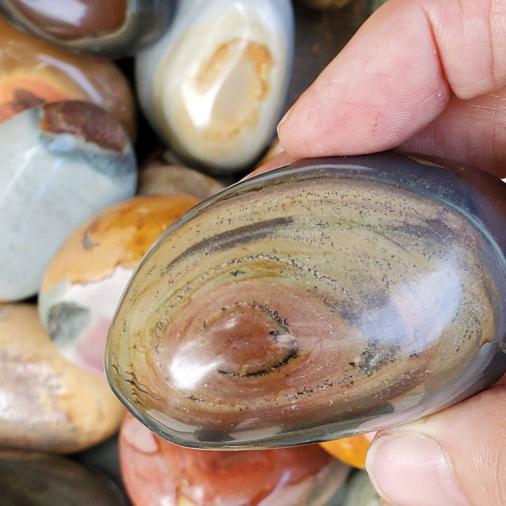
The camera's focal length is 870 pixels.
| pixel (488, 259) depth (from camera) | 13.2 centimetres |
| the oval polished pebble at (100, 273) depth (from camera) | 18.0 centimetres |
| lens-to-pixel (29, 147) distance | 18.7 centimetres |
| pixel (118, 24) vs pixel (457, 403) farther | Pixel (118, 24) |
